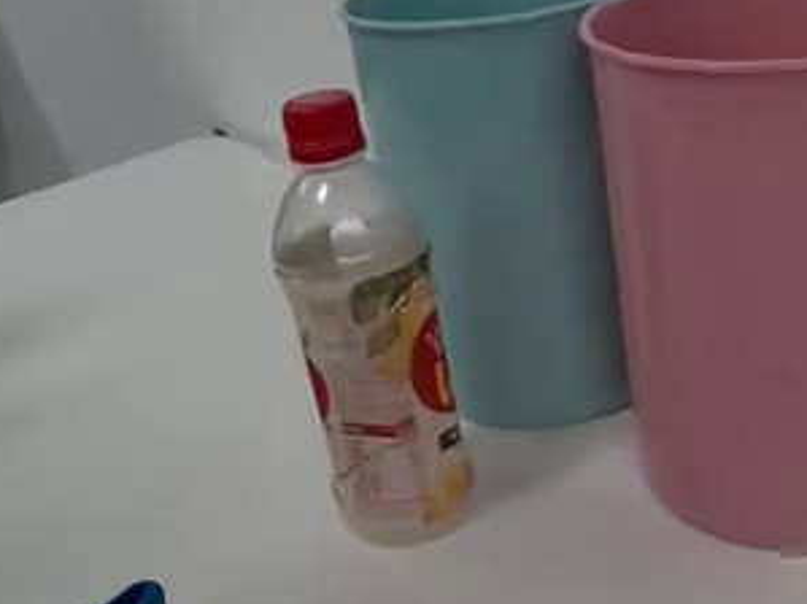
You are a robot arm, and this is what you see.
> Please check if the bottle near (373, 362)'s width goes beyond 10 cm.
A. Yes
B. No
B
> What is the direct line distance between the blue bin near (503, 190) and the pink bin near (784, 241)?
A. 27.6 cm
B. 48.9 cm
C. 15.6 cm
C
